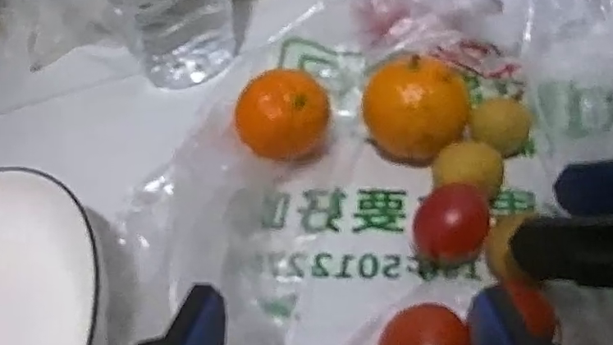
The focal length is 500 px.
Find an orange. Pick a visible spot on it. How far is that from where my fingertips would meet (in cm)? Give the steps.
Where the fingertips would meet: pixel (342, 301), depth ≈ 13.1 cm
Orange: pixel (414, 101), depth ≈ 19.1 cm
Ahead = object depth - fingertip depth = 19.1 - 13.1 = 6.0 cm
Right of the fingertips ≈ 2.7 cm
Down from the fingertips ≈ -6.1 cm
Total distance = √(ahead² + right² + down²) = √(6.0² + 2.7² + (-6.1)²) = 9.0 cm
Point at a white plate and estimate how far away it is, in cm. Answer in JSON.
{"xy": [8, 335], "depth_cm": 16.4}
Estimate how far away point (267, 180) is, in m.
0.209
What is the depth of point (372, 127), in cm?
20.2
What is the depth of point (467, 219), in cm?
16.3
